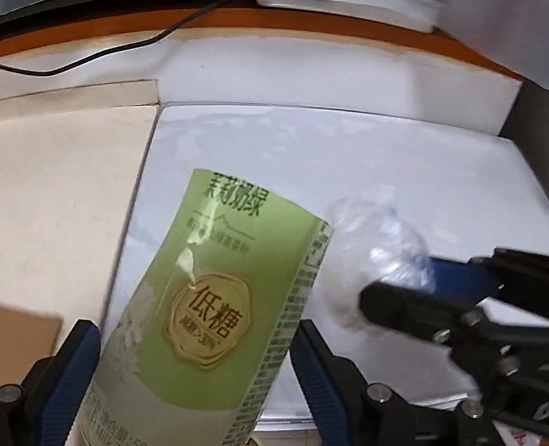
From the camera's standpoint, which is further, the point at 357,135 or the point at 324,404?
the point at 357,135

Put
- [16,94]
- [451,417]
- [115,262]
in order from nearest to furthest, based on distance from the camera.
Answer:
1. [451,417]
2. [115,262]
3. [16,94]

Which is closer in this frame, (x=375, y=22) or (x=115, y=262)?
(x=115, y=262)

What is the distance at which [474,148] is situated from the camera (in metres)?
0.469

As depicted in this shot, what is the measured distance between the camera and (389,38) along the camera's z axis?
37.8cm

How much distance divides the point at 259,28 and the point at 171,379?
399 mm

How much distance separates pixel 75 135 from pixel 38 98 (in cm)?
11.7

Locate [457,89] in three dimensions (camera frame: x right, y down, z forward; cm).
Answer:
(27.8, -18.9, 42.9)

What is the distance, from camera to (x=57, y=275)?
0.875ft

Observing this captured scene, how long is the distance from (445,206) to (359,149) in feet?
0.420

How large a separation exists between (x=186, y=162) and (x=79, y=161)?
137mm

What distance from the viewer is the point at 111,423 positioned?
0.088 meters

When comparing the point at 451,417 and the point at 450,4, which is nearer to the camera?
the point at 451,417

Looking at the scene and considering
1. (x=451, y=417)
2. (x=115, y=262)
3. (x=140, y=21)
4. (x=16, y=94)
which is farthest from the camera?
(x=16, y=94)

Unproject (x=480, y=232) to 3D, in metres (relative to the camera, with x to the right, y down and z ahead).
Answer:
(0.251, 0.009, 0.361)

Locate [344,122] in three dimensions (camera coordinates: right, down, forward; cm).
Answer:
(9.9, -13.5, 45.5)

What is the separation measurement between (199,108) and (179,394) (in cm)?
42.1

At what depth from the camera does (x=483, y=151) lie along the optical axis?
47.0 centimetres

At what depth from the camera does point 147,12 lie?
34.0cm

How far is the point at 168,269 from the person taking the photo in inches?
3.79

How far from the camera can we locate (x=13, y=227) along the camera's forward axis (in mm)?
294

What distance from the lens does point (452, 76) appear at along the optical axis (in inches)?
16.29

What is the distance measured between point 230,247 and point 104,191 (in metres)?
0.300
